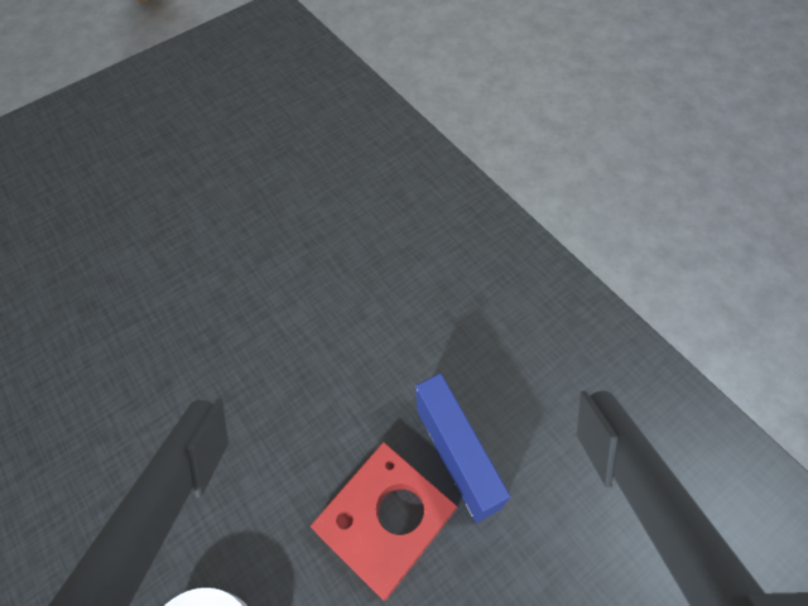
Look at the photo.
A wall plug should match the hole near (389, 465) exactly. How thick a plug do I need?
approx. 0.7 cm

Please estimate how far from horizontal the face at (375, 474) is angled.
approx. 0 deg

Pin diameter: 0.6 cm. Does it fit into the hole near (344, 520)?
yes

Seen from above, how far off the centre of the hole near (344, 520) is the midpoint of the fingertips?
approx. 5.2 cm

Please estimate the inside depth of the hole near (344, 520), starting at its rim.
approx. 0.8 cm

